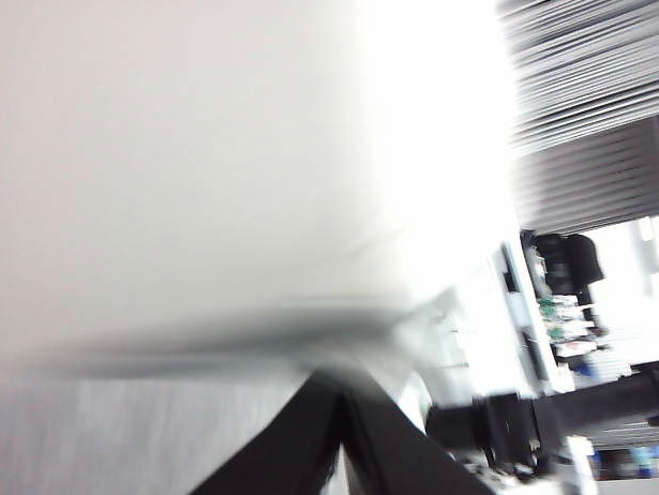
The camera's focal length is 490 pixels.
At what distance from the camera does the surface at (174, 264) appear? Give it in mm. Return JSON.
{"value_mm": 209}

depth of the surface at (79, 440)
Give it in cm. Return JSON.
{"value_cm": 23.1}

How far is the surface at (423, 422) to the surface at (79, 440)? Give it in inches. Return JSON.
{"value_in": 17.5}

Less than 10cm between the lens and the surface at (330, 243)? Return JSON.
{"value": false}

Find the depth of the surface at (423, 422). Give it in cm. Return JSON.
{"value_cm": 59.0}

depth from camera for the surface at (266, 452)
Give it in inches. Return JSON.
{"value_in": 3.1}

